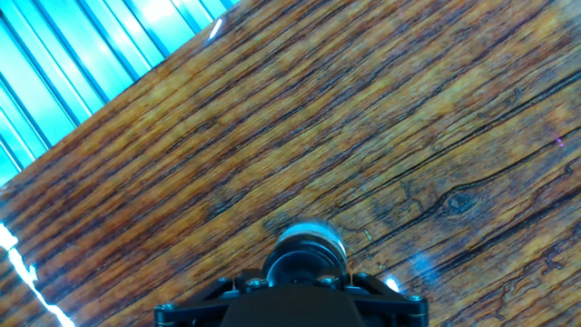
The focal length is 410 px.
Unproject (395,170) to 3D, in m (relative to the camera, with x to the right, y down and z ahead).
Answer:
(0.099, 0.001, 0.402)

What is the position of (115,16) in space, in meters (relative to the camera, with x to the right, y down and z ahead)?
(-0.184, -0.157, 0.425)

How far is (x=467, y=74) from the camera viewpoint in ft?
1.288

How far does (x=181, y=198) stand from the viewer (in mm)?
424

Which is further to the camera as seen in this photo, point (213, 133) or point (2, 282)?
point (2, 282)

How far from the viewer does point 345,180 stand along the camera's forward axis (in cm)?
40.7

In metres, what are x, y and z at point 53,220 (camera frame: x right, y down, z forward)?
(-0.257, 0.054, 0.439)

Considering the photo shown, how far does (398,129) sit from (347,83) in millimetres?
68

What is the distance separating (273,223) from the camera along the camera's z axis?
416 millimetres

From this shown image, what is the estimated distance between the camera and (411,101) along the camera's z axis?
15.69 inches

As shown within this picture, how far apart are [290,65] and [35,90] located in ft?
0.900

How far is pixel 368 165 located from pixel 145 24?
26.8cm

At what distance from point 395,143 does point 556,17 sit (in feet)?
0.620

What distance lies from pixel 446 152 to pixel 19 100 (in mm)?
447

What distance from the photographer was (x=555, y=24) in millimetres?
384

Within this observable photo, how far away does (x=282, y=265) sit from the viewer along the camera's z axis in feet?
0.818

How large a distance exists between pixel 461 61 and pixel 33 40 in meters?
0.441

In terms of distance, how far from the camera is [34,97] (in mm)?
438

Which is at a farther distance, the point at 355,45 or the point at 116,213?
the point at 116,213

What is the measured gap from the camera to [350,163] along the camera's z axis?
1.332 feet

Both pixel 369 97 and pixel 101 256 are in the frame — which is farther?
pixel 101 256
